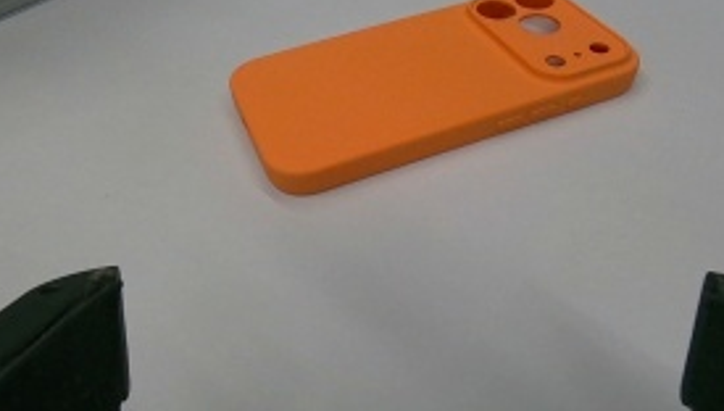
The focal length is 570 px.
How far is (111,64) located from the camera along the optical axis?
26.4 centimetres

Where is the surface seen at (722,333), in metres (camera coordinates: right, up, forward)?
(0.051, -0.018, 0.082)

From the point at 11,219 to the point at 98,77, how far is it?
3.39 inches

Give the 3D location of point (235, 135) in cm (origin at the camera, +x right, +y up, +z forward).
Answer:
(-4.9, 2.7, 22.4)

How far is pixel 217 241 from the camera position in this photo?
0.613 ft

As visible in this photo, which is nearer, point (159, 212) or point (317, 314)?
point (317, 314)

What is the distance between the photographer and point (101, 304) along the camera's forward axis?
0.259ft

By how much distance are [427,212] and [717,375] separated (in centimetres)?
11.4

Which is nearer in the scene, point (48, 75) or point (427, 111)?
point (427, 111)

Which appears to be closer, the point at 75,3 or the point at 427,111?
the point at 427,111

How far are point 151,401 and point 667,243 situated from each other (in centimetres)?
15.7

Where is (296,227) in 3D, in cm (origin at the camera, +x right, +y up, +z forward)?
(-2.2, -0.8, 18.9)

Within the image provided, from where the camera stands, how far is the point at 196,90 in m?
0.246

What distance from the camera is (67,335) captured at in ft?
0.232

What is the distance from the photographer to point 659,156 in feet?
0.662

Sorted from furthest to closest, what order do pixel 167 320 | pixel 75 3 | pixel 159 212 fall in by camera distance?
pixel 75 3 > pixel 159 212 > pixel 167 320

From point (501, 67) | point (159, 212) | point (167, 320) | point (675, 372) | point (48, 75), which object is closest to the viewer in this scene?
point (675, 372)

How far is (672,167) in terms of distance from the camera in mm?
198

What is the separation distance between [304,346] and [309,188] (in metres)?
0.059

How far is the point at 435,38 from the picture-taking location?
24.1 cm

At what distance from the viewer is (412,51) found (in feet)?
0.775

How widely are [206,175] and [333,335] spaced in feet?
0.276

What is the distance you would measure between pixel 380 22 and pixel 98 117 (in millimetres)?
133
